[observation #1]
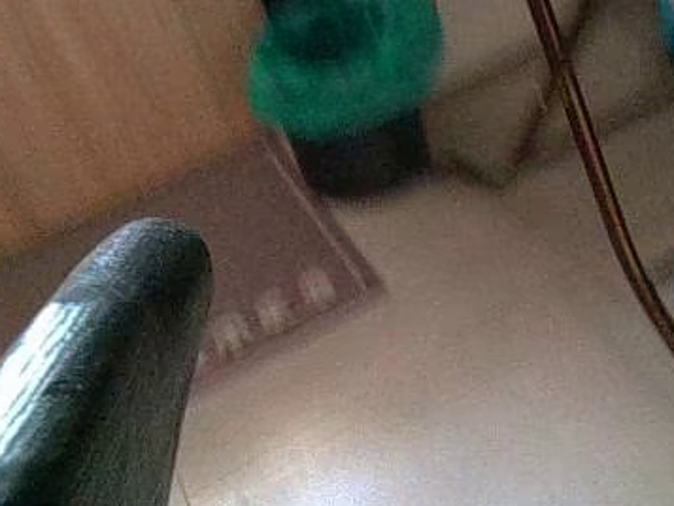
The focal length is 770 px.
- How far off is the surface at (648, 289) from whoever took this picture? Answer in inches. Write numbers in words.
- thirty-two inches
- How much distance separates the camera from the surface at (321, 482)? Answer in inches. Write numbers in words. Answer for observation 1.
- thirty-six inches
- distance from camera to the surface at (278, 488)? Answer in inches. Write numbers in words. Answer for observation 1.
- thirty-six inches
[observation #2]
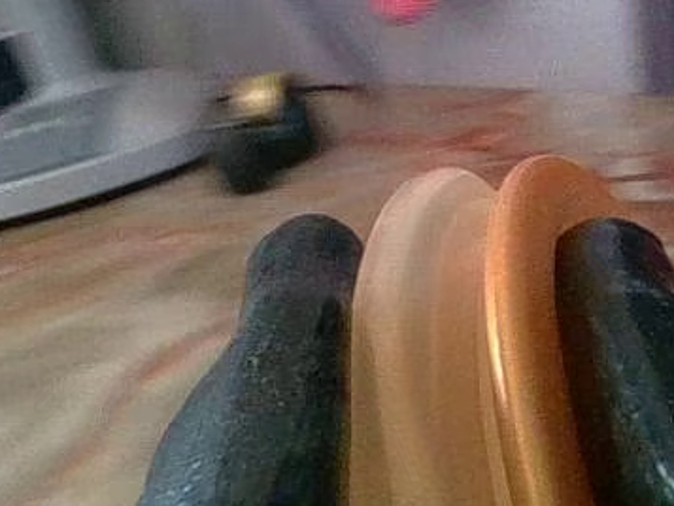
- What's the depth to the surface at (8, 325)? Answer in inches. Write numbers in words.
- nineteen inches
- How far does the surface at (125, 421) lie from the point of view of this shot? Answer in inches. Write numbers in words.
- fourteen inches
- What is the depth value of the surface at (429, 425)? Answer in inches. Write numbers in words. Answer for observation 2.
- three inches
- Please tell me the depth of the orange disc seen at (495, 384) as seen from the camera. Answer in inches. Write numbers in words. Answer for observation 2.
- three inches
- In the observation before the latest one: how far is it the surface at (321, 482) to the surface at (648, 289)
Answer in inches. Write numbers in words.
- seventeen inches
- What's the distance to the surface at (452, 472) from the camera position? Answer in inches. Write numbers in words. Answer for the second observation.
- three inches
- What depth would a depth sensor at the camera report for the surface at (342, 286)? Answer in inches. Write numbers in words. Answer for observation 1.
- forty-three inches
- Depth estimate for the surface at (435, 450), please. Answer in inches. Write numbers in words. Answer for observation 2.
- three inches
